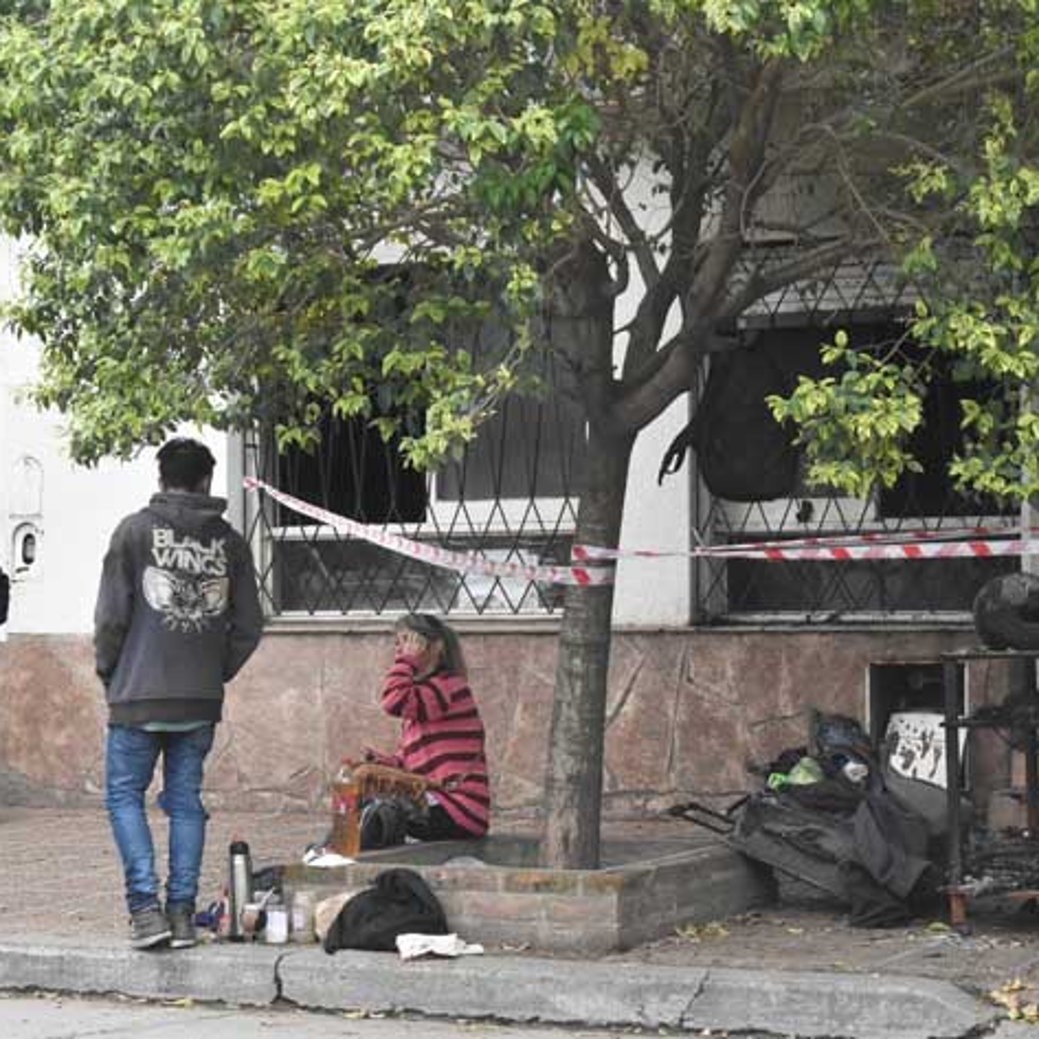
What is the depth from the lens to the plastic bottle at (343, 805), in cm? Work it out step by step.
Edges: (345, 764), (343, 856)
Physical size parallel to the image plane ≈ 35.6 cm
Apparent size = √((345 − 343)² + (856 − 764)²) = 92 px
Focal length ≈ 2530 px
Distance from the camera = focal length × physical size ÷ apparent size = 2530 × 35.6 ÷ 92 = 979.0 cm
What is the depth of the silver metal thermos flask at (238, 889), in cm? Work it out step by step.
Edges: (240, 839), (238, 940)
Physical size parallel to the image plane ≈ 36.8 cm
Apparent size = √((240 − 238)² + (940 − 839)²) = 101 px
Distance from the camera = focal length × physical size ÷ apparent size = 2530 × 36.8 ÷ 101 = 921.8 cm
